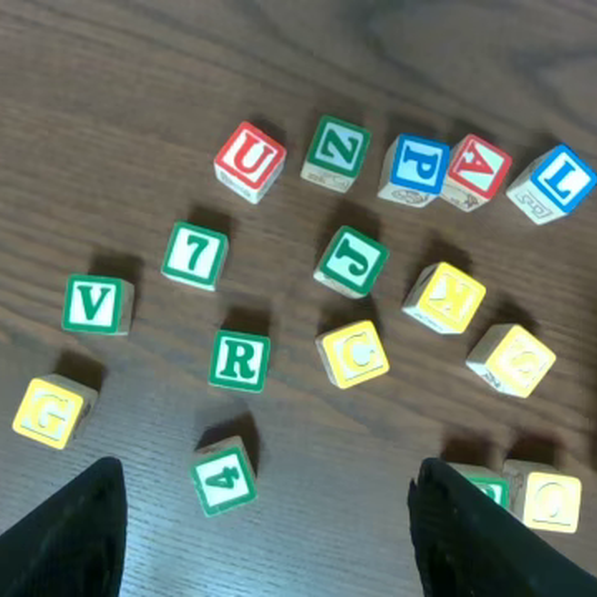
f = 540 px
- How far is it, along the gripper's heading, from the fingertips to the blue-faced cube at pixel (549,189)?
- 22.7 centimetres
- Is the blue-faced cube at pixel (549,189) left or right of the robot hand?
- right
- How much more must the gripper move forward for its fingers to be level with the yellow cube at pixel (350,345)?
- 18.0 centimetres
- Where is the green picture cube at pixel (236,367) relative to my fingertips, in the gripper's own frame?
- 1.5 centimetres to the left; 8.8 centimetres down; 17.3 centimetres forward
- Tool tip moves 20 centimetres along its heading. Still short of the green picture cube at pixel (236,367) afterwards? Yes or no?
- no
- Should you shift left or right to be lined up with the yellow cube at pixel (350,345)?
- right
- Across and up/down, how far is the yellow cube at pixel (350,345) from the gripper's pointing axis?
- 4.7 centimetres to the right; 7.9 centimetres down
